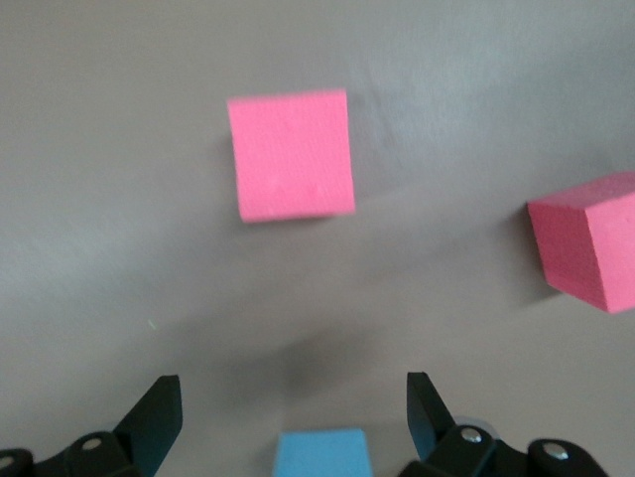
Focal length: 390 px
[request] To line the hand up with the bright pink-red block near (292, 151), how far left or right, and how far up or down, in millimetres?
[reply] 3 millimeters left, then 100 millimeters up
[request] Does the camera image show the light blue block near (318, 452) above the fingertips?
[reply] no
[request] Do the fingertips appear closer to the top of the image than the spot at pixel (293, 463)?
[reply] yes
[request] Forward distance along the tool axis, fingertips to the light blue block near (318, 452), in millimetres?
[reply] ~86 millimeters
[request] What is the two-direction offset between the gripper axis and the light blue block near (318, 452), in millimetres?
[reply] 11 millimeters right, then 96 millimeters down
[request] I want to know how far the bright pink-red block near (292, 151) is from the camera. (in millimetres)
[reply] ~193 millimeters
